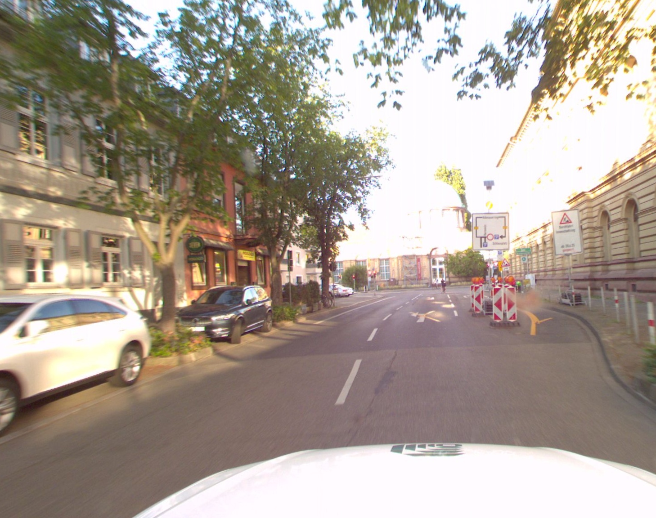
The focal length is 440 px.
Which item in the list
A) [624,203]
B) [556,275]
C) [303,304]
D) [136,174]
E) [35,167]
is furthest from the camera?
[556,275]

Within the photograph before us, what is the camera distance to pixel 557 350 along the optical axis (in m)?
7.99

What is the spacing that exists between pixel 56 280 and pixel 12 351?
9085 millimetres

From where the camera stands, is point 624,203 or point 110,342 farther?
point 624,203

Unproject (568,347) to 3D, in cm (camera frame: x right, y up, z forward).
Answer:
(504, -183, 823)

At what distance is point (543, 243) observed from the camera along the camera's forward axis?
3639 centimetres

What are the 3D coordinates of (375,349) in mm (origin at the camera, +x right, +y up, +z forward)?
(1136, -2015, 9723)

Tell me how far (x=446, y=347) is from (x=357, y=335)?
4.18m

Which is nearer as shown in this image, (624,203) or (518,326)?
(518,326)

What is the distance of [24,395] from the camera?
6614 mm

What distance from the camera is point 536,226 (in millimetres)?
39010

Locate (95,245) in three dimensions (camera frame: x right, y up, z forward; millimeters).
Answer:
(-7092, 373, 15821)

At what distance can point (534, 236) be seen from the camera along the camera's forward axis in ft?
130

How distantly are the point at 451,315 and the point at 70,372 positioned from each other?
42.4ft

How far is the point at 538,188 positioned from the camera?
3769 cm

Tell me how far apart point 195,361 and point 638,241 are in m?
17.9

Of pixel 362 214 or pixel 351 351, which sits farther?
pixel 362 214

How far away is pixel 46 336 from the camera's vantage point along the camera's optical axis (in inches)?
279

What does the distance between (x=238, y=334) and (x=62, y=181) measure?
22.1 ft

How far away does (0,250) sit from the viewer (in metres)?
13.0

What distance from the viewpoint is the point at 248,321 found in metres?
15.3

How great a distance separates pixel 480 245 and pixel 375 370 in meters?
12.1

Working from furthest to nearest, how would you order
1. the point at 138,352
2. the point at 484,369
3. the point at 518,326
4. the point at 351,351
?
1. the point at 518,326
2. the point at 351,351
3. the point at 138,352
4. the point at 484,369
